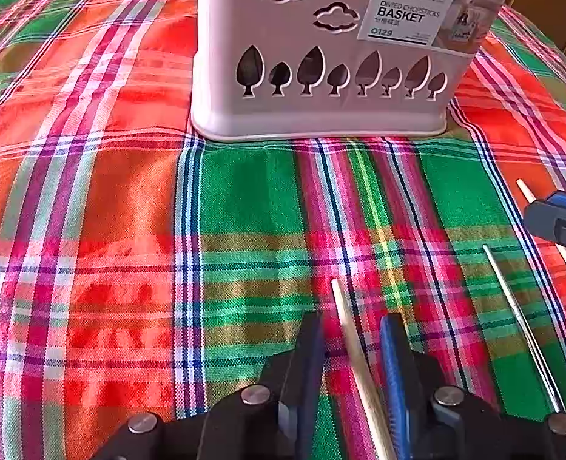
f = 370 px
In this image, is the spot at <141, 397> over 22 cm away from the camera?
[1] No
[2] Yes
[1]
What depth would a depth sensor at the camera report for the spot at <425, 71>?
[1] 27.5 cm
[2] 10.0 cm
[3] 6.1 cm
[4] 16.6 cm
[4]
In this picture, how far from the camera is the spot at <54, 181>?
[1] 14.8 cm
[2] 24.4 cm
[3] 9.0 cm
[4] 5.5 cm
[1]
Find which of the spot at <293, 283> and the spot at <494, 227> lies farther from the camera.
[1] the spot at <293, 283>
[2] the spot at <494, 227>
[2]
